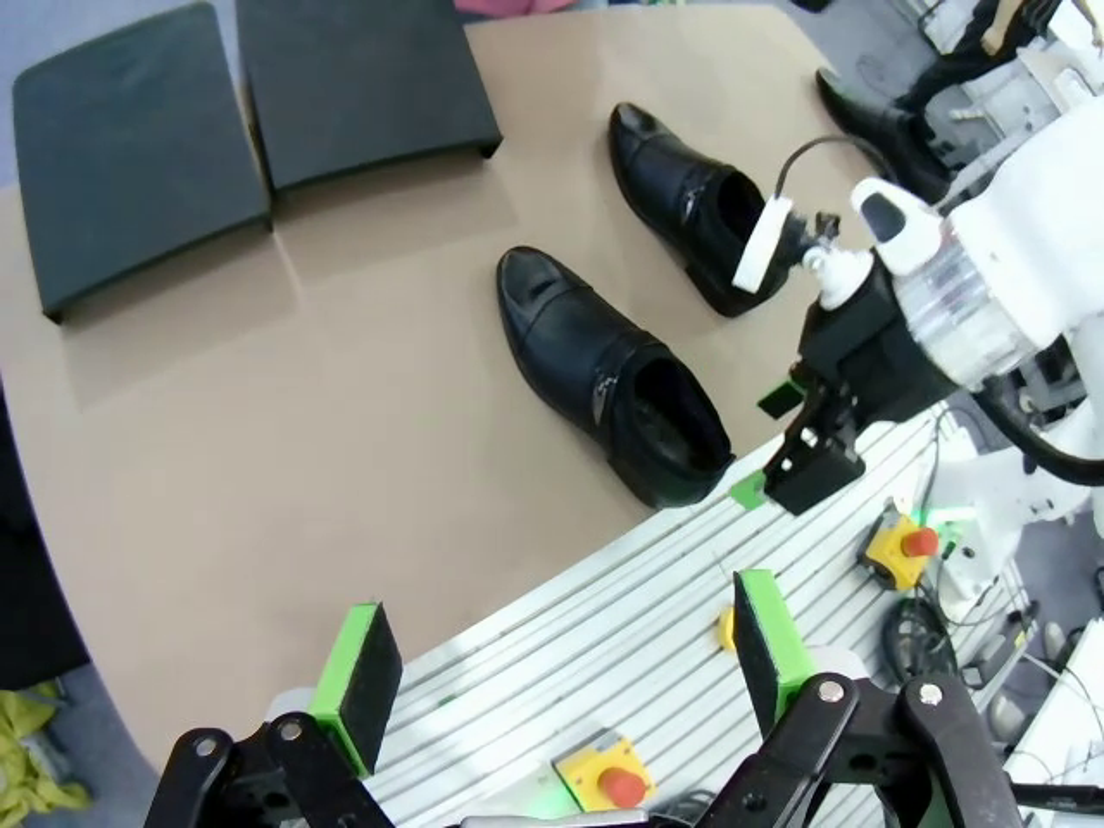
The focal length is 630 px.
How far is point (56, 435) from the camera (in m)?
0.409
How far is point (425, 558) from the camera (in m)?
0.485
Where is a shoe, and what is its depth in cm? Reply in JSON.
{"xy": [599, 370], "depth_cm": 49.3}
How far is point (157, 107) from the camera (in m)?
0.412
